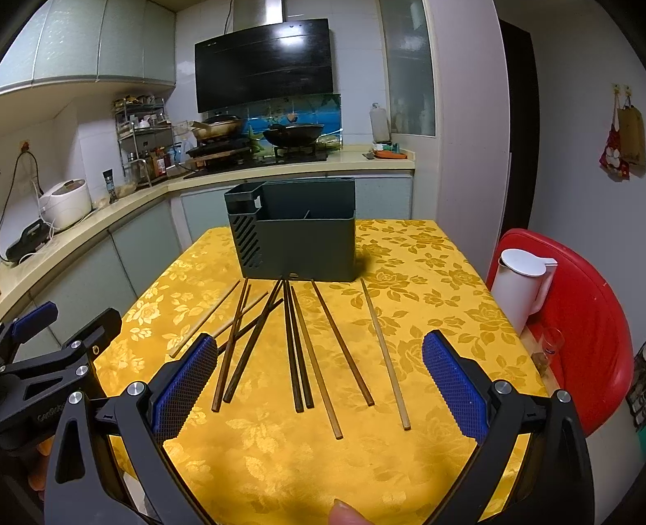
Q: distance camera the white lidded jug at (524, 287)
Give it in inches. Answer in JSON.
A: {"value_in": 17.9}
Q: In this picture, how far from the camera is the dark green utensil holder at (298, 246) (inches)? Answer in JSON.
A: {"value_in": 16.0}
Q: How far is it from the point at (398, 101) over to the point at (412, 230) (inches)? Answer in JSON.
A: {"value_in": 38.2}
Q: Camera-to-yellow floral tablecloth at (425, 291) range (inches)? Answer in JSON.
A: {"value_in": 15.3}
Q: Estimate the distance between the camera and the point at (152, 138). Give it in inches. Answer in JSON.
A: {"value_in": 47.7}
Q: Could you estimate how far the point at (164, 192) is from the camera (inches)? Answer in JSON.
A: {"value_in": 40.9}
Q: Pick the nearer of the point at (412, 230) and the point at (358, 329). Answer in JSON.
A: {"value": "point at (358, 329)"}
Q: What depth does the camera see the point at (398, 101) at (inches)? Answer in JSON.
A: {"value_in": 44.4}
